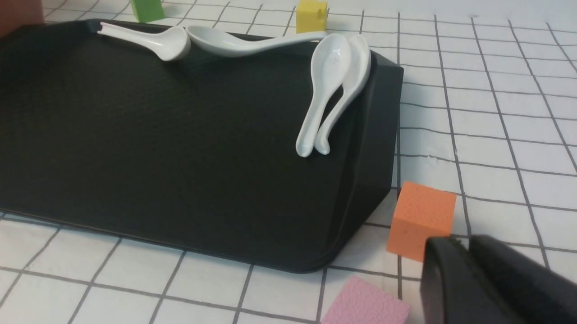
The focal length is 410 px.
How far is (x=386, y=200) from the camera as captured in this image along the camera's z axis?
0.321 m

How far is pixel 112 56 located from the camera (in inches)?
18.86

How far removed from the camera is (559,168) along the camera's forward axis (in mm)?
348

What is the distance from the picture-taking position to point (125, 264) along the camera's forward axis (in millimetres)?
280

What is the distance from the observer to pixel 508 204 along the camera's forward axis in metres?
0.317

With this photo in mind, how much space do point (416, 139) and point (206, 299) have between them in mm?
230

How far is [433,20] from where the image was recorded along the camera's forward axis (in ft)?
1.830

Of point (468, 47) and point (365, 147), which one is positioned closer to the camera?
point (365, 147)

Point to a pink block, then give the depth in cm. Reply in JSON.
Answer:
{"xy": [365, 303], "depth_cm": 21.8}

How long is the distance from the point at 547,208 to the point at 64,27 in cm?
54.8

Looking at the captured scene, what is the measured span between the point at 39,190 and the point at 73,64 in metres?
0.200

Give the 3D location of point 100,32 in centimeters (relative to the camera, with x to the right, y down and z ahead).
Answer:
(-24.3, -17.0, 50.8)

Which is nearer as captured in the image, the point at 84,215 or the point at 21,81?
the point at 84,215

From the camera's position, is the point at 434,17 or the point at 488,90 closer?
the point at 488,90

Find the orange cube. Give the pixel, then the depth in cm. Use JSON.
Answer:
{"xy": [419, 218], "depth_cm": 26.2}

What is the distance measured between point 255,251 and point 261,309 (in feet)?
0.136

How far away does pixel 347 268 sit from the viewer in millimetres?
276

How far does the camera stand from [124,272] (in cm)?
27.6

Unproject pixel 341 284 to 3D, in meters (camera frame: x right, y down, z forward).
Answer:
(0.029, 0.076, 0.268)
